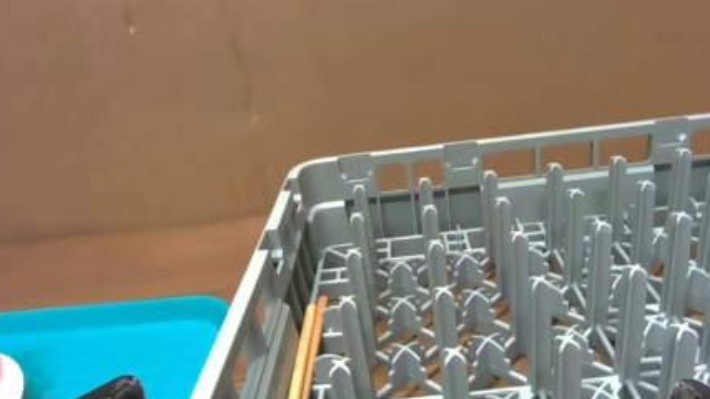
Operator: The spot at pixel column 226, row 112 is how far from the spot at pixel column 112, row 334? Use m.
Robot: Somewhere around 0.255 m.
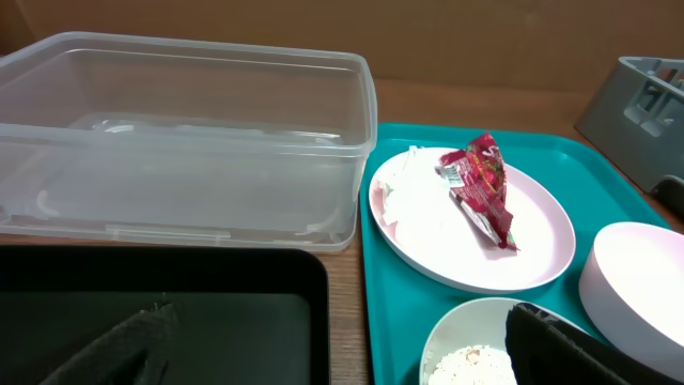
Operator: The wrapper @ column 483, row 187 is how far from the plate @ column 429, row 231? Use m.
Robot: Somewhere around 0.076 m.
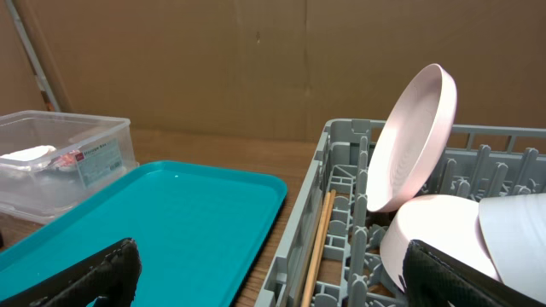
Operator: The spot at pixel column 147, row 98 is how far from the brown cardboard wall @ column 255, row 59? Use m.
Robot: Somewhere around 0.342 m.
